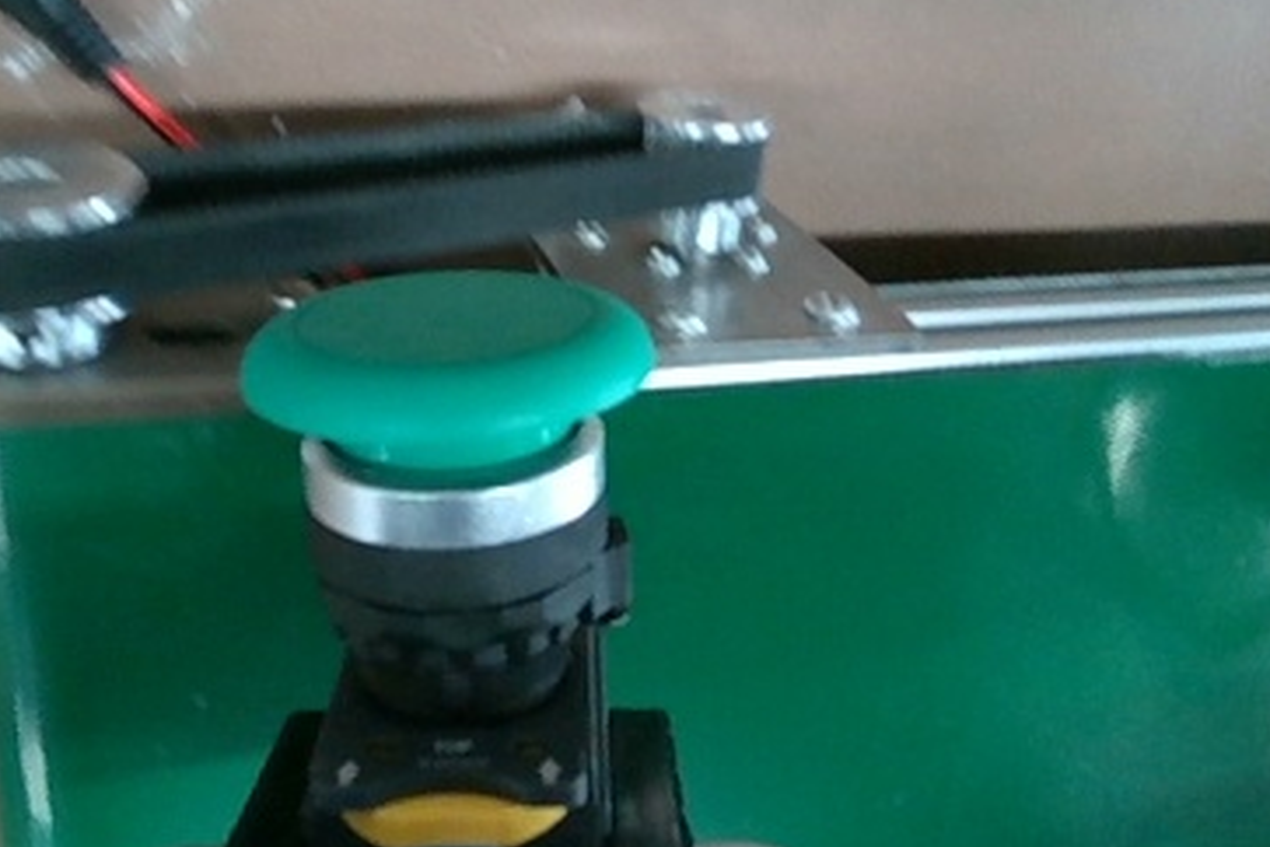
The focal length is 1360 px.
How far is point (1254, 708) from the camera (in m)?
0.254
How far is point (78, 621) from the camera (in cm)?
17.7
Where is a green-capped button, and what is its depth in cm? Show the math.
Location: (418, 369)
Edge pixels: (243, 372), (645, 372)
Size in pixels = 645 − 243 = 402 px
Real size ≈ 3.5 cm
Distance from the camera = focal length × real size / size in pixels = 1360 × 3.5 / 402 = 11.8 cm
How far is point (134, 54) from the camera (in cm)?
21.6
